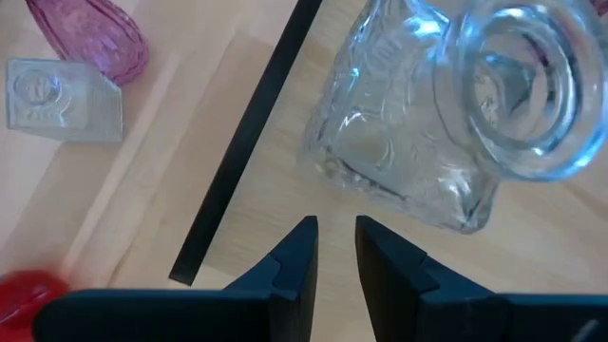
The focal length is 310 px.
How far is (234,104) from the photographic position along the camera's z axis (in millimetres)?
319

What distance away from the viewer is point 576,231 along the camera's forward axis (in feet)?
0.765

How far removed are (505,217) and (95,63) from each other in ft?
1.107

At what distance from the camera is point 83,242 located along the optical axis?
0.283 meters

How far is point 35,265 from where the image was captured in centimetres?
27.4

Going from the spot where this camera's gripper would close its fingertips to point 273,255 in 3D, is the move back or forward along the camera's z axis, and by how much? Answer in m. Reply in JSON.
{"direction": "back", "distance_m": 0.036}

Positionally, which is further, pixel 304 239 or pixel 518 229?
pixel 518 229

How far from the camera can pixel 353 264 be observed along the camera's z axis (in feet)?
0.623

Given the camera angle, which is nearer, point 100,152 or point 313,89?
point 313,89

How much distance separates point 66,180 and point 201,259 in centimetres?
22.6

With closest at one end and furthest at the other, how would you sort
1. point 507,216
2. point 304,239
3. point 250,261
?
point 304,239
point 250,261
point 507,216

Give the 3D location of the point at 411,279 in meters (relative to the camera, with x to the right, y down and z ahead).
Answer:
(0.022, 0.022, 0.063)

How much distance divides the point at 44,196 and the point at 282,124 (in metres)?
0.249

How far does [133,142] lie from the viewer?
29.6 centimetres

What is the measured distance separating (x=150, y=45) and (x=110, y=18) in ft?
0.199

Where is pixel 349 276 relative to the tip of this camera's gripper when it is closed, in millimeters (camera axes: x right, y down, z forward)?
(16, 44, 79)

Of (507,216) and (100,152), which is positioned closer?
(507,216)

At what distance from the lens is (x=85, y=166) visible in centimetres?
28.5

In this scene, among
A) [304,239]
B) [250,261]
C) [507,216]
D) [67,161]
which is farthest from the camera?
[67,161]

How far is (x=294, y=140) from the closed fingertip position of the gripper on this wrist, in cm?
8.6

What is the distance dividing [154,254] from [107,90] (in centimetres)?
15.5

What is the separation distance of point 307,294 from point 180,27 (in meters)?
0.325

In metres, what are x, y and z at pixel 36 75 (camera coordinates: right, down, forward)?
(-0.186, -0.068, 0.210)

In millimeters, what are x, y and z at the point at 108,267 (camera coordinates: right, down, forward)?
(-187, 88, 287)

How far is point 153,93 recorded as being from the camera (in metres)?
0.301

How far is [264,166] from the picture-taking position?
179 mm

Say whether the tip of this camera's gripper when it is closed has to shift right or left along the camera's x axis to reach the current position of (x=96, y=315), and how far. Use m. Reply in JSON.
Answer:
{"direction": "left", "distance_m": 0.034}
